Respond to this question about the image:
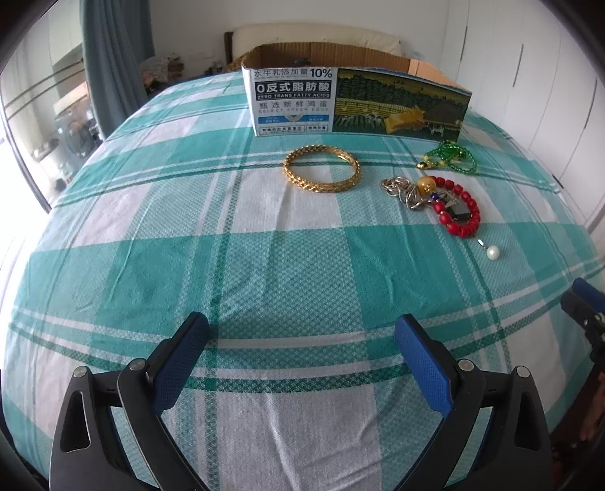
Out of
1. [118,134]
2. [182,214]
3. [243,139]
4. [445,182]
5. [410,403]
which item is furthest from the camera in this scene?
[118,134]

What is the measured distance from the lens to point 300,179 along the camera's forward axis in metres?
0.176

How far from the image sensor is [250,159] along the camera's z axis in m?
0.205

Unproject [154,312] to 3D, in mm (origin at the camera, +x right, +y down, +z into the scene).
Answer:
(-85, 36, 114)

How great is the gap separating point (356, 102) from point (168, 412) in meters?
0.296

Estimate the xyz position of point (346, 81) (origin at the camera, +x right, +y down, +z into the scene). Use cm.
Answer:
(4.6, -16.9, 18.7)

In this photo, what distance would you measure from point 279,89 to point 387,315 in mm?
219

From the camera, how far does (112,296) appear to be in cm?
11.8

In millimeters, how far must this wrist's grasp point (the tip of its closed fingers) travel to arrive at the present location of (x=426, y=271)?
83

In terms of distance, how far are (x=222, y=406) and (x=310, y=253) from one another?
0.098m

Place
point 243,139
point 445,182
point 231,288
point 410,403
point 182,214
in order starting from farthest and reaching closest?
point 243,139
point 445,182
point 182,214
point 231,288
point 410,403

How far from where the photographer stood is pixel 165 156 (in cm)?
22.1

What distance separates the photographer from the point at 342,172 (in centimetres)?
19.2

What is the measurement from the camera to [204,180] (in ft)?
0.612

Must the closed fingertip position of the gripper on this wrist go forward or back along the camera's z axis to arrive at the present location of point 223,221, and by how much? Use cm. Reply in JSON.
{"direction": "forward", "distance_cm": 2.7}

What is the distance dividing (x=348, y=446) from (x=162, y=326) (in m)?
0.114

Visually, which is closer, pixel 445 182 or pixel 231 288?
pixel 231 288

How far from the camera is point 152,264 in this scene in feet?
0.440

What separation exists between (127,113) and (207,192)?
172.6 cm

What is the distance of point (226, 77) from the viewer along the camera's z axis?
1.598 feet

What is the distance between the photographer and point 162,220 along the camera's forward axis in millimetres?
159

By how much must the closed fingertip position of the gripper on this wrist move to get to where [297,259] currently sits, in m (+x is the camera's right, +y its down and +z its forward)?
(-0.001, -0.029, 0.007)

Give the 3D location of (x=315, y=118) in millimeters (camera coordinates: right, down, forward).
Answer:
(17, -142, 222)

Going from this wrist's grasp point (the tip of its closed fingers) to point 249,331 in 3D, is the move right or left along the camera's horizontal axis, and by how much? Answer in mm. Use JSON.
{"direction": "left", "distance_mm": 26}

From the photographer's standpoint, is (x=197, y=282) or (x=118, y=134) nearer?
(x=197, y=282)
